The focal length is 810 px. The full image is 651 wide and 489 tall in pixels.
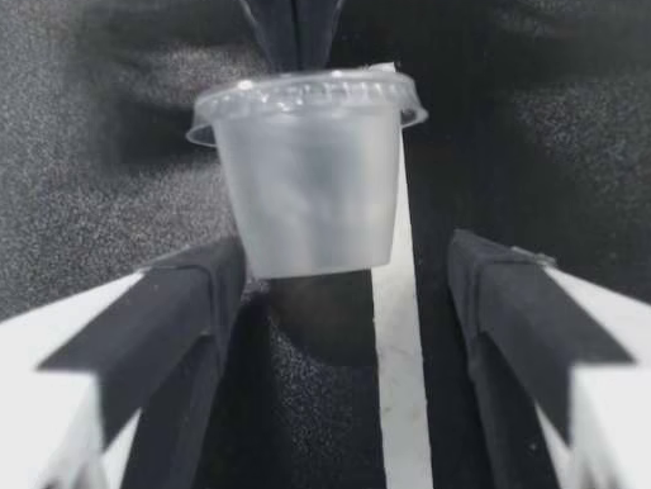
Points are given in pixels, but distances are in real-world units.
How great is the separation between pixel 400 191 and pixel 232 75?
4.8cm

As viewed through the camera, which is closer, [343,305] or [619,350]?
[619,350]

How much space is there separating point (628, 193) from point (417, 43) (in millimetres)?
57

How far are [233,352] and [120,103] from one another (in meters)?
0.065

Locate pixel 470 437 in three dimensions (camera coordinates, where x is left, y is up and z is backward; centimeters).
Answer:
(-2.8, -3.7, -15.3)

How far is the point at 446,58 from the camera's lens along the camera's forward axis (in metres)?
0.181

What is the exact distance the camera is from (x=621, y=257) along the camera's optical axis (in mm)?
161

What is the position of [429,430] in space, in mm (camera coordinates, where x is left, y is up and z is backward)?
(-20, -36, -154)

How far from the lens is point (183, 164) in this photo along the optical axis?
179 mm

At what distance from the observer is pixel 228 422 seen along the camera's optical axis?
0.522 feet

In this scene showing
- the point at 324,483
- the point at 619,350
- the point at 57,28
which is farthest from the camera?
the point at 57,28

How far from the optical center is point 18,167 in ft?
0.600

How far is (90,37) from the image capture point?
0.193 meters

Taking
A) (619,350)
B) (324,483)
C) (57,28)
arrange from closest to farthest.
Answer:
(619,350)
(324,483)
(57,28)

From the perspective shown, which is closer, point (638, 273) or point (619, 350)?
point (619, 350)

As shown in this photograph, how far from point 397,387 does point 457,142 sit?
0.054 meters

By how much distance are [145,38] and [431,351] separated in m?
0.100

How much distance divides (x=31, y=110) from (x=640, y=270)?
0.139m

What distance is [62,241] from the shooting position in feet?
0.576

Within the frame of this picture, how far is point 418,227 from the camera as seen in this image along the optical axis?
0.168m

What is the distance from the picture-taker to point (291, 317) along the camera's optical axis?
165mm

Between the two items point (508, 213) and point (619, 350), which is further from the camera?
point (508, 213)

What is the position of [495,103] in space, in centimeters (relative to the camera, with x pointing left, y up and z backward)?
(-3.7, 3.1, -17.6)
